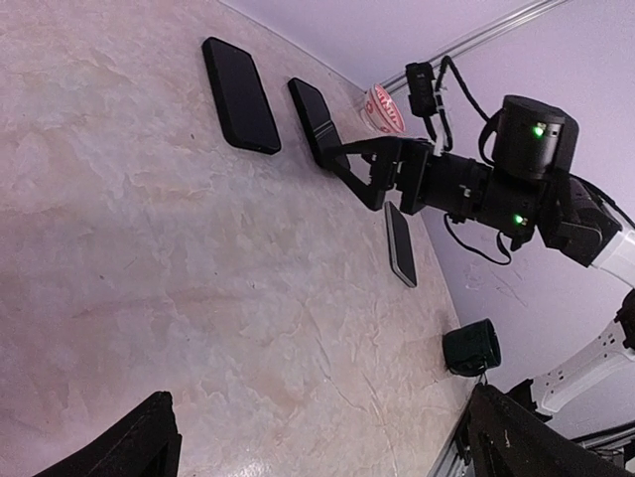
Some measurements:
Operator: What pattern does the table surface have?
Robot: Mottled, marble-like veining
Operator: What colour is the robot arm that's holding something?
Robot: Black
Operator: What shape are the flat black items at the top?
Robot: Rectangular, with rounded corners
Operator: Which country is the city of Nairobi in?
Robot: Nairobi is in Kenya.
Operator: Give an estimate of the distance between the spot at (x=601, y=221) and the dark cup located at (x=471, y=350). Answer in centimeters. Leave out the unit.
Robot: 35.4
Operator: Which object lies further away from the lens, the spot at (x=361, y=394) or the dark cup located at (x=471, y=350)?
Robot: dark cup located at (x=471, y=350)
